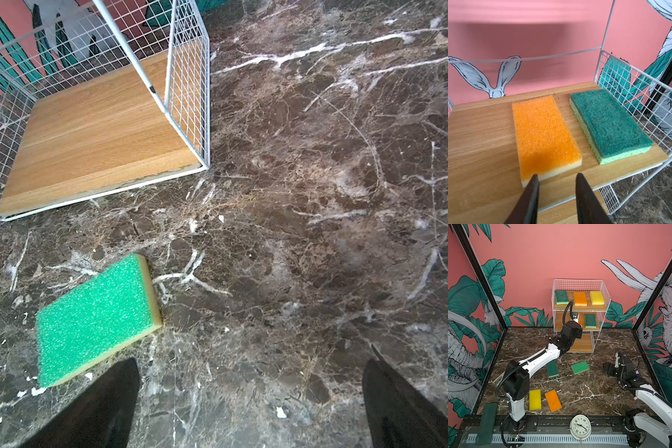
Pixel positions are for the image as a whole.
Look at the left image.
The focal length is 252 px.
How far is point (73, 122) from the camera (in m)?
0.35
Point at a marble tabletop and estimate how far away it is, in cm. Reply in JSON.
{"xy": [397, 194], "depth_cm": 20.9}
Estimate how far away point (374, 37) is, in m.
0.27
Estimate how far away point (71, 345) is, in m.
0.23
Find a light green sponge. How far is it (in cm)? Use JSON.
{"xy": [94, 318], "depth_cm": 23.0}
